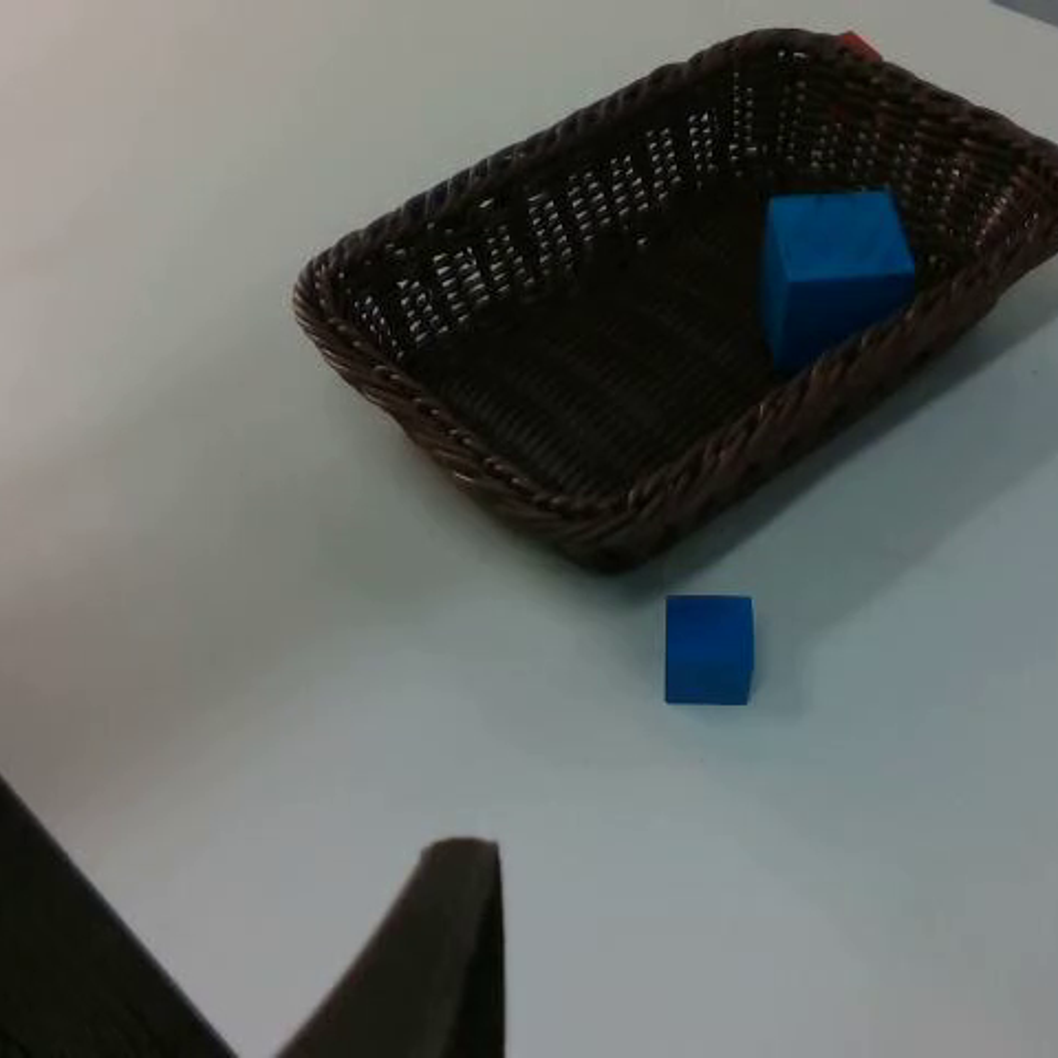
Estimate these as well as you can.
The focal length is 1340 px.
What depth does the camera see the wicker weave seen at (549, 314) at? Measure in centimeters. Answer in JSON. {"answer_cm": 59.1}
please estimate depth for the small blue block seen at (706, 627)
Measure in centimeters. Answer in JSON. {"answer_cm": 45.1}
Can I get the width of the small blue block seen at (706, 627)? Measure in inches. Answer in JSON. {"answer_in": 1.1}
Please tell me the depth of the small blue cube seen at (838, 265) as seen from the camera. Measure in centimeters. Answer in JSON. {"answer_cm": 51.7}
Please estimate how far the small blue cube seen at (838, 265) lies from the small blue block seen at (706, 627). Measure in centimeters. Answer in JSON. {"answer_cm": 16.2}
